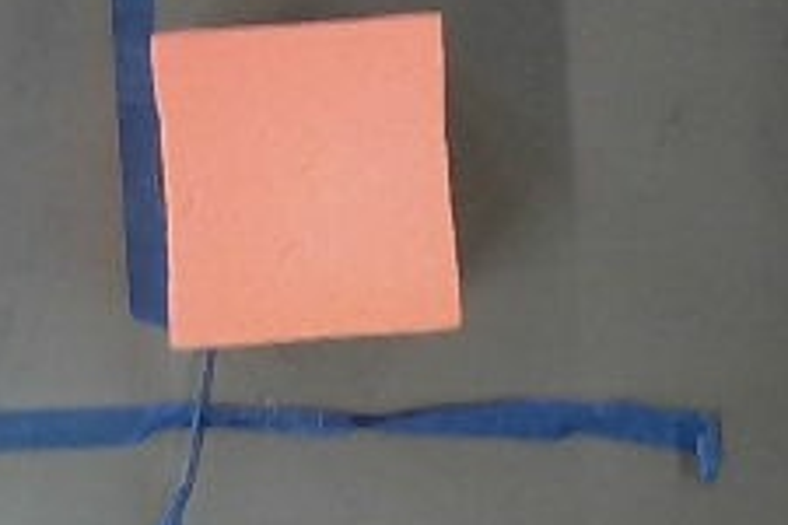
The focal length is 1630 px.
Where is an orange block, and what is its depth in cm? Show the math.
Position in the image: (302, 131)
Edges: (294, 26), (316, 337)
Size in the image = sqrt((316 - 294)**2 + (337 - 26)**2) = 312 px
Actual size ~ 6.1 cm
Distance from the camera = focal length * actual size / size in the image = 1630 * 6.1 / 312 = 31.9 cm
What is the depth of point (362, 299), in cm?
32.7
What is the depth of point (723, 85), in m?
0.378
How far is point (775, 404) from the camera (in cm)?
39.0
